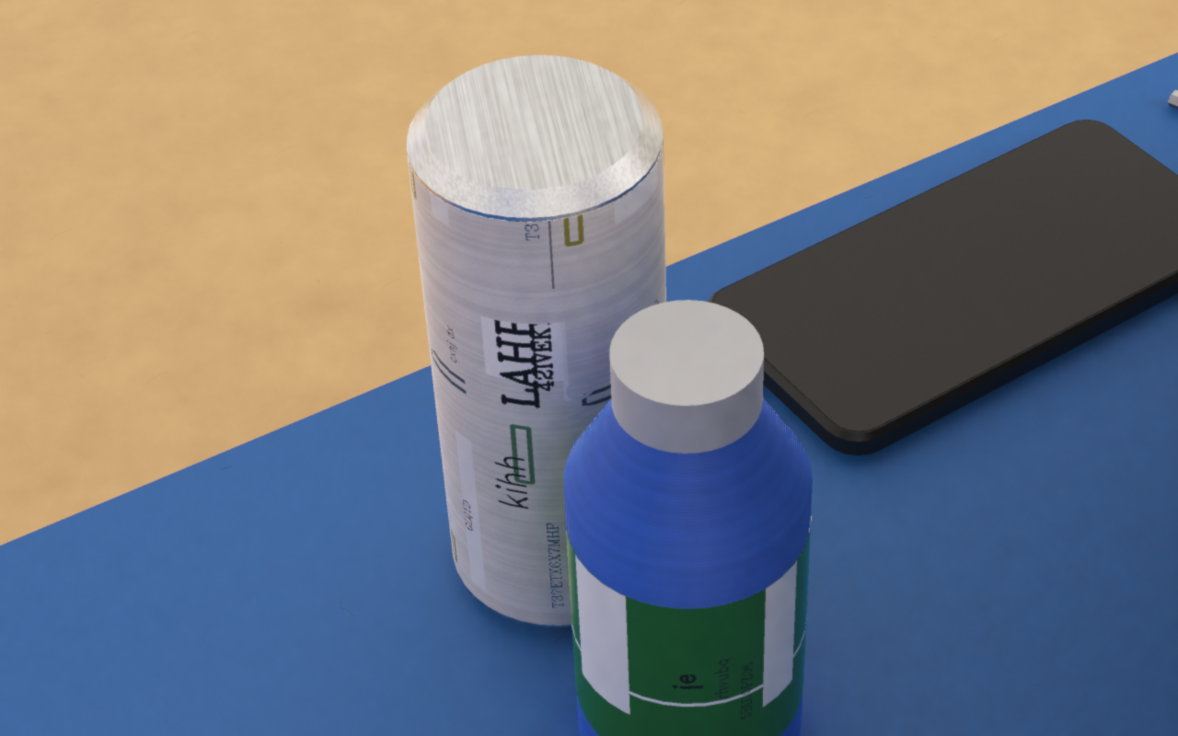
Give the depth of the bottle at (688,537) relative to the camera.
around 453 mm
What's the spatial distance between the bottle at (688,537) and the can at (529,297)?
around 60 mm
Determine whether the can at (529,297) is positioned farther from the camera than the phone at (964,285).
no
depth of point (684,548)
around 454 mm
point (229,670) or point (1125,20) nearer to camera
point (229,670)
